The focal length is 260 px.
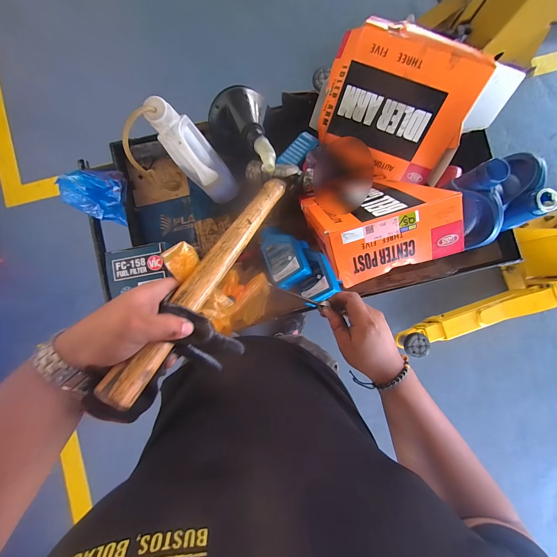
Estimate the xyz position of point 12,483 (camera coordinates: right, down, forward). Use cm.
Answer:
(-23.7, 18.3, 23.5)

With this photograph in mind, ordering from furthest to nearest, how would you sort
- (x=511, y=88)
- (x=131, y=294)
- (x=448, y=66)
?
(x=511, y=88)
(x=448, y=66)
(x=131, y=294)

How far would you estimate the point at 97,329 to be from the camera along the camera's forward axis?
0.226m

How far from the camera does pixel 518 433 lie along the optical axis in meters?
1.428

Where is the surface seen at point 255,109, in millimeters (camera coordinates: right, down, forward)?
(-45, -333, 518)

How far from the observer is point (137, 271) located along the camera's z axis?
0.438m

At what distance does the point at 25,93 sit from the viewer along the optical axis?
142.9 cm

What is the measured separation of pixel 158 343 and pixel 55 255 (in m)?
1.775

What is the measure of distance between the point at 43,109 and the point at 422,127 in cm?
196.1

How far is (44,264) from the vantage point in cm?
150.3

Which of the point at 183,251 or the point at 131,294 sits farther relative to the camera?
the point at 183,251

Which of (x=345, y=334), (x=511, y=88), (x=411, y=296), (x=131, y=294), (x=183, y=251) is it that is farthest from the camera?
(x=411, y=296)

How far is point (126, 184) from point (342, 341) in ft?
1.780

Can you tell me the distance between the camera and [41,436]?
0.230 meters

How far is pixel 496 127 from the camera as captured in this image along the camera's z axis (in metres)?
1.471

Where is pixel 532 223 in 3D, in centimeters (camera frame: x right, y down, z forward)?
(138.0, -29.6, 142.7)

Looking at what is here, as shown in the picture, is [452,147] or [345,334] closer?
[345,334]

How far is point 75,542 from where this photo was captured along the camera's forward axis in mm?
196

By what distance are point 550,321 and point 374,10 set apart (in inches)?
77.95

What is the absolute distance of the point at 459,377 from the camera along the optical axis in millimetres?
1419

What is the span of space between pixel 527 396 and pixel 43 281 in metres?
2.782

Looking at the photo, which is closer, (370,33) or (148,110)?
(148,110)

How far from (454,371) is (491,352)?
20.8cm
